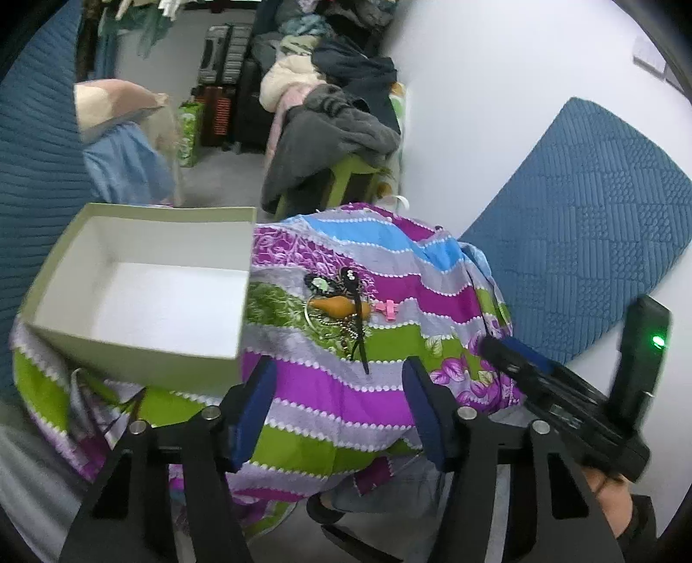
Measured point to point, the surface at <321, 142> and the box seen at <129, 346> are 734 millimetres apart.
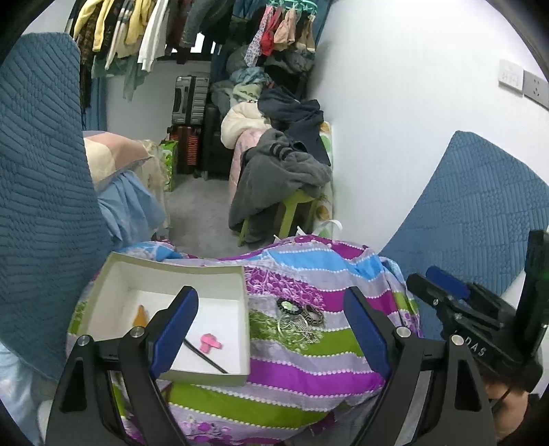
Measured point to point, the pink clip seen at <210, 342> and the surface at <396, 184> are 689 millimetres apart.
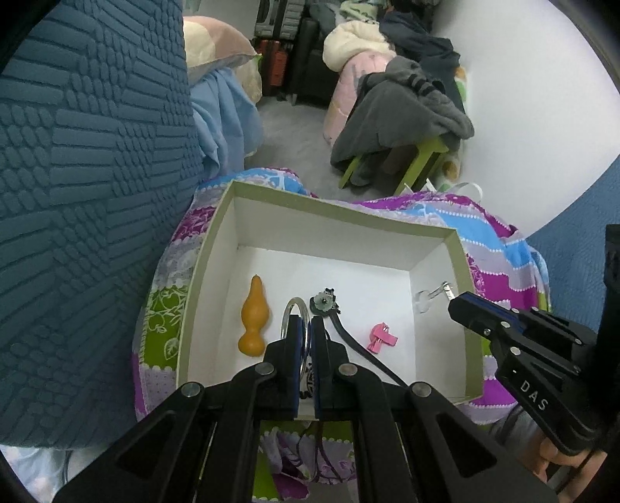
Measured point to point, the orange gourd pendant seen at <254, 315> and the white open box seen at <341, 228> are 123 millimetres apart.
